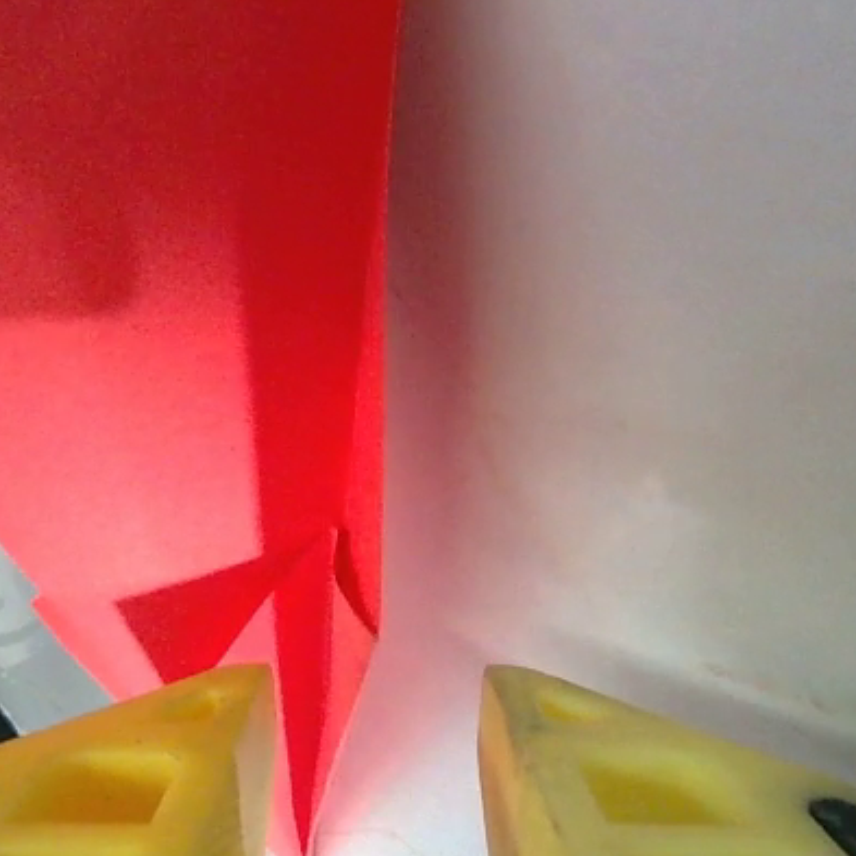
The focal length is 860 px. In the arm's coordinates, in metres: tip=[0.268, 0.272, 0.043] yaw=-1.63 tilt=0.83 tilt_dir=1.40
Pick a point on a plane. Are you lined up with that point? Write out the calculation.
Plane: pixel (109, 247)
Spot straight below the gripper: (557, 588)
Gap right in the picture ~ -0.043 m
Gap up in the picture ~ 0.045 m
Picture right, in the arm's axes = (cos(yaw), sin(yaw)) = (cos(-1.63), sin(-1.63)) = (-0.059, -0.998)
Picture up, in the arm's axes = (-sin(yaw), cos(yaw)) = (0.998, -0.059)
Move = gap right * picture right + gap up * picture up = -0.043 * (-0.059, -0.998) + 0.045 * (0.998, -0.059) = (0.047, 0.040) m
Goal = tip + move = (0.268, 0.272) + (0.047, 0.040) = (0.315, 0.312) m
Length of the move = sqrt(0.047**2 + 0.040**2) = 0.062 m
Lined up (within 0.02 m)? 0.062 >= 0.02, so no
